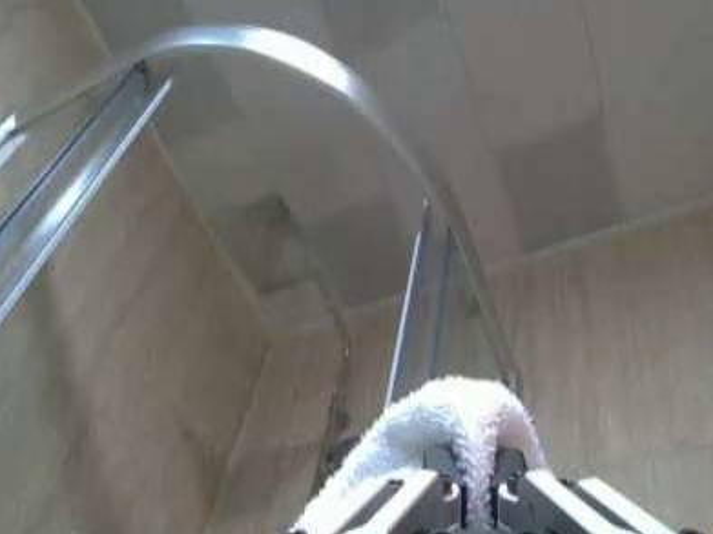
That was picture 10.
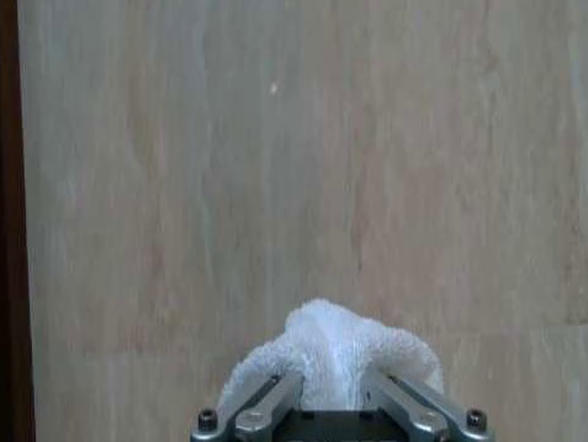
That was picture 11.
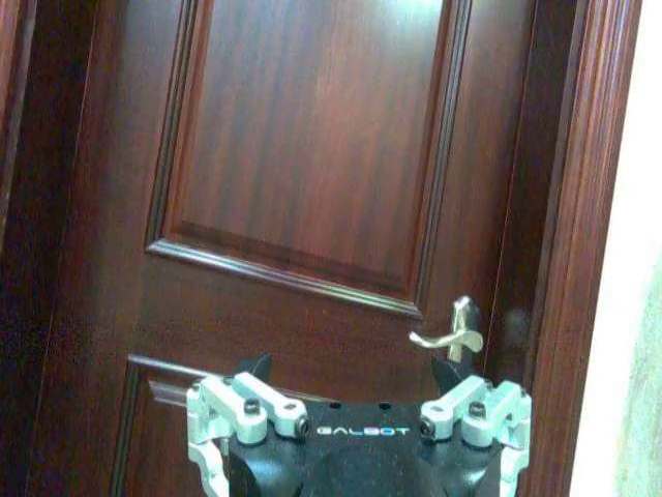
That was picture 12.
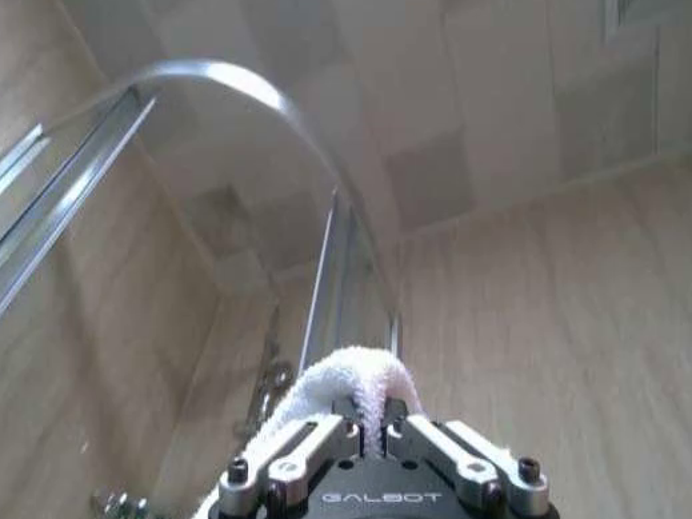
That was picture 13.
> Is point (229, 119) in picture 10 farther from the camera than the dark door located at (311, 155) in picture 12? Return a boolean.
True
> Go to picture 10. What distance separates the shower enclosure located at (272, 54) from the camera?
~113cm
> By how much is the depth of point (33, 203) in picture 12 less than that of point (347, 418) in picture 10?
123cm
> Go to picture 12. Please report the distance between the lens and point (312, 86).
~55cm
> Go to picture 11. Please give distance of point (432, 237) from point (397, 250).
~3cm
